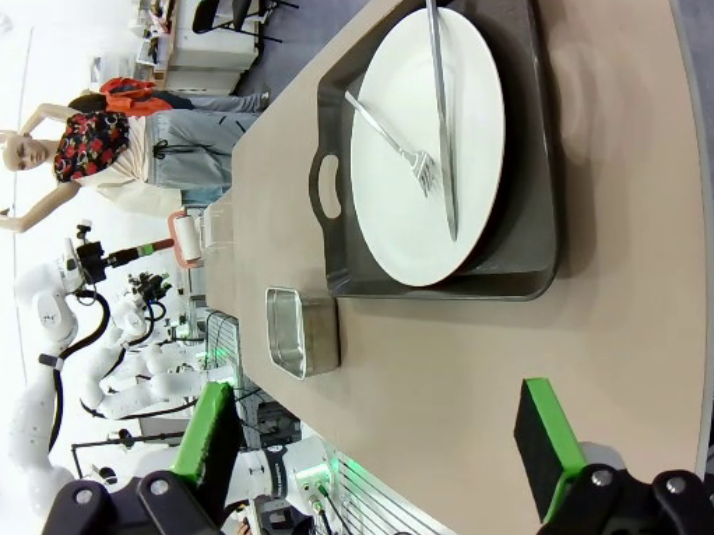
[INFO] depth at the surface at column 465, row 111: 15.6 in
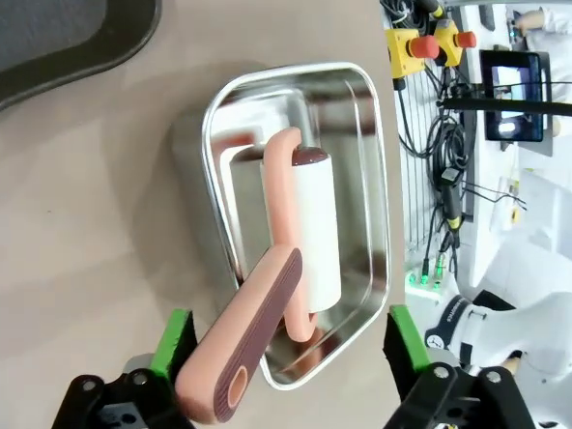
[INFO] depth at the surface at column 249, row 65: 8.3 in
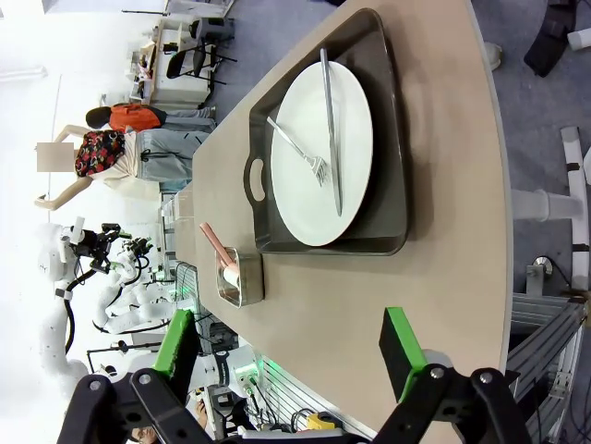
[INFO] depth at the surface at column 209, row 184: 41.7 in
